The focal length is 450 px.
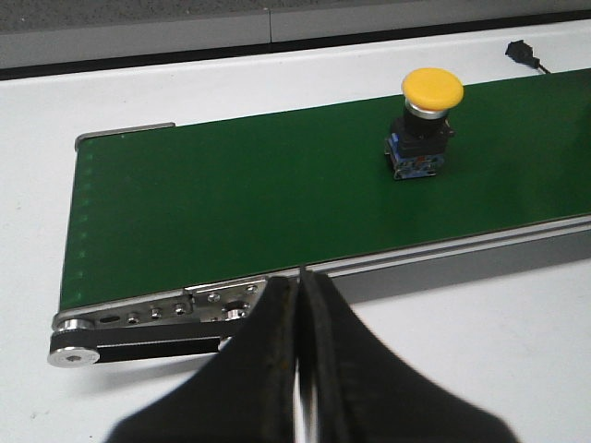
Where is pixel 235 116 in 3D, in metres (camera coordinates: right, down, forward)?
(-0.064, -0.090, 0.482)

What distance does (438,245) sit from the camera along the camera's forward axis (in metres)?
0.305

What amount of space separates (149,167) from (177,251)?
0.268 feet

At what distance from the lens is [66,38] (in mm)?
497

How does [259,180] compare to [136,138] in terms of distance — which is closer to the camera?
[259,180]

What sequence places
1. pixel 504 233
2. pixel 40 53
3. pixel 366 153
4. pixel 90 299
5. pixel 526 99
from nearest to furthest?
1. pixel 90 299
2. pixel 504 233
3. pixel 366 153
4. pixel 526 99
5. pixel 40 53

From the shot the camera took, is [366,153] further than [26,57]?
No

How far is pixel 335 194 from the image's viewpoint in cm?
32.8

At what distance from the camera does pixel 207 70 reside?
530 mm

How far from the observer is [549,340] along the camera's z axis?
33.3 cm

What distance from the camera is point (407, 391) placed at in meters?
0.065

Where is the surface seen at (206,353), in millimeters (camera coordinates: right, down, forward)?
(-65, 110, 328)

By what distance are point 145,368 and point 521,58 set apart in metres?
0.515

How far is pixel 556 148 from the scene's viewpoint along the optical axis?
0.356 m

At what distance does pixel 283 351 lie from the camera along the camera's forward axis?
0.263ft

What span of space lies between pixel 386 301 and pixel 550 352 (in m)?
0.119

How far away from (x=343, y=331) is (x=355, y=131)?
0.297 m
